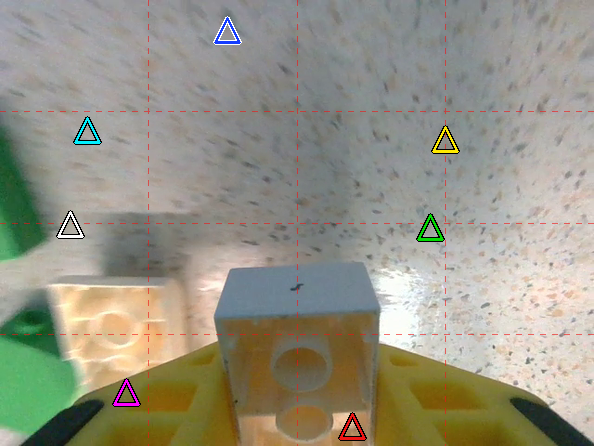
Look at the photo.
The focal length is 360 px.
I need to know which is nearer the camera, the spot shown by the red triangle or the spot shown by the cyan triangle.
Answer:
The spot shown by the red triangle.
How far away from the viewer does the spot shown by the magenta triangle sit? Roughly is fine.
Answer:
7 cm.
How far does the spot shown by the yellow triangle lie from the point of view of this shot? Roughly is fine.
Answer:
12 cm.
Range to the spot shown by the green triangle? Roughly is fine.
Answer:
13 cm.
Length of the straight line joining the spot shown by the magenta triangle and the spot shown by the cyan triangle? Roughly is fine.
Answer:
8 cm.
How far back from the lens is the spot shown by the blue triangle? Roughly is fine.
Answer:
10 cm.
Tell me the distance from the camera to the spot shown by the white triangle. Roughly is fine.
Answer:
12 cm.
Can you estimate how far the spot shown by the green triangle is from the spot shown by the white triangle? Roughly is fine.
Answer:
12 cm.
